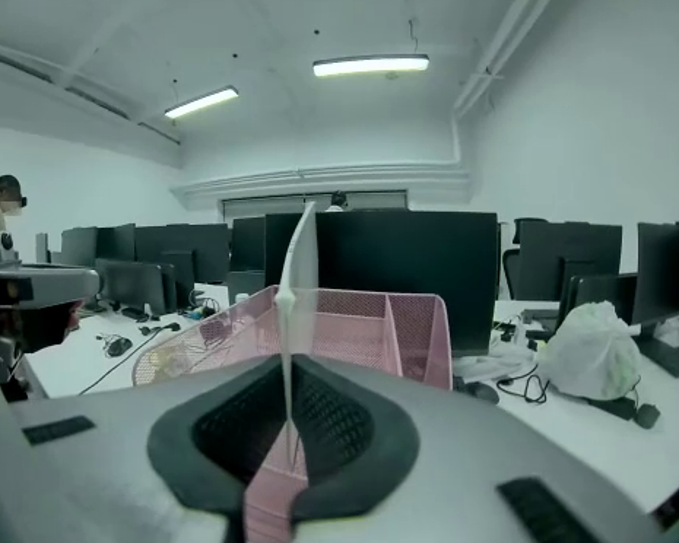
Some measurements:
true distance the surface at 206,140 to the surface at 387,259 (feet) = 14.3
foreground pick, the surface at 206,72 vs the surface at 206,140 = surface at 206,72
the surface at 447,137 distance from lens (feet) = 9.4
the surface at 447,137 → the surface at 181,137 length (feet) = 15.8
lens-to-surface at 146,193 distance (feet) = 9.0
